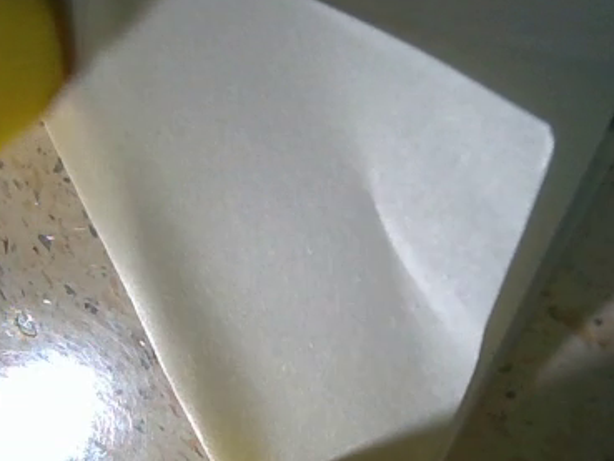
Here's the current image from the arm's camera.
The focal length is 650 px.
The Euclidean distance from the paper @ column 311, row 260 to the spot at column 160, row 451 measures 5.0 cm.
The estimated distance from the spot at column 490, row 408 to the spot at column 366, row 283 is 1.9 cm.
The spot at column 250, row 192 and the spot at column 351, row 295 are 1.7 cm apart.
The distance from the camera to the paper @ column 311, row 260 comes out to 7.4 cm.
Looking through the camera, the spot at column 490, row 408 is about 6.8 cm away.
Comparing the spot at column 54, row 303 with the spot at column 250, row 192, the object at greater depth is the spot at column 54, row 303.
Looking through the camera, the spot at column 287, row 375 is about 8.2 cm away.
